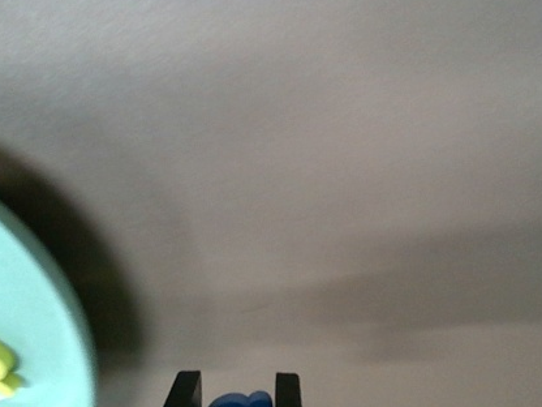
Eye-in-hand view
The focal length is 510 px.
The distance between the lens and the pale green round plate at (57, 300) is 198 millimeters.
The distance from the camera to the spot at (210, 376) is 240 millimeters.
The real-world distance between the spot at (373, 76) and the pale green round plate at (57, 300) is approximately 147 millimeters.
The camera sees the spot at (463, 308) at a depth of 201 millimeters.
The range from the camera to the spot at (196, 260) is 216 millimeters.
